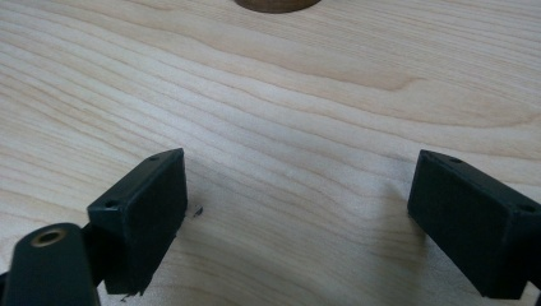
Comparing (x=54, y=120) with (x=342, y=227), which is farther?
(x=54, y=120)

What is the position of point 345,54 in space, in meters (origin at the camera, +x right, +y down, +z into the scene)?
(0.037, -0.049, 0.136)

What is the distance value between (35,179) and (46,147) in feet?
0.046

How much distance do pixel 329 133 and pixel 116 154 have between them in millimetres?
88

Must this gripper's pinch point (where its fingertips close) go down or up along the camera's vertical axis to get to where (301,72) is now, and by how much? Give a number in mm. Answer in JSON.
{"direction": "up", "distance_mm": 45}

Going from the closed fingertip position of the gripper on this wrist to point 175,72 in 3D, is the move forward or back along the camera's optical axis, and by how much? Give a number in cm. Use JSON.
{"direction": "forward", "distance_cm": 2.0}

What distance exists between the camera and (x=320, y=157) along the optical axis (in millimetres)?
111

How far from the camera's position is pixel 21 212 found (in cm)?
10.1

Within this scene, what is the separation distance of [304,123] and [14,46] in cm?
15.3

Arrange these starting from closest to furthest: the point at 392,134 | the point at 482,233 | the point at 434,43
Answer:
the point at 482,233 → the point at 392,134 → the point at 434,43

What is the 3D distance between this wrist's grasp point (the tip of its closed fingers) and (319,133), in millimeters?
19

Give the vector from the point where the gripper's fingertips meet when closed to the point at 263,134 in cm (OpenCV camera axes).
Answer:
(-1.2, -1.4, 0.3)

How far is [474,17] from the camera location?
14.8cm

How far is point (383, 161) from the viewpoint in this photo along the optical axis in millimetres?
110

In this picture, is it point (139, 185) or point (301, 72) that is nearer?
point (139, 185)

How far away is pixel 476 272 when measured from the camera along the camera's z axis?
0.212 feet

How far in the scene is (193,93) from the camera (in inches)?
4.95

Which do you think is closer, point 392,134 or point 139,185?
point 139,185

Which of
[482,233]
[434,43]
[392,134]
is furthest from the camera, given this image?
[434,43]

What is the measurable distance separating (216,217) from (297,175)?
0.034 m

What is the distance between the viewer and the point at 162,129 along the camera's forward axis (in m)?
0.117

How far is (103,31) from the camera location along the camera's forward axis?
0.146 meters

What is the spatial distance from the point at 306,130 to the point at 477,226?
0.067 meters

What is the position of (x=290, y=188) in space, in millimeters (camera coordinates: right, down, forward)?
(8, 13, 105)

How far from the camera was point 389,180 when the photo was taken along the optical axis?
0.349ft

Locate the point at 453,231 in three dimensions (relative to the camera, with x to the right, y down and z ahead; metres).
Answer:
(0.048, 0.020, 0.071)

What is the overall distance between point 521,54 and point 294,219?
0.464ft
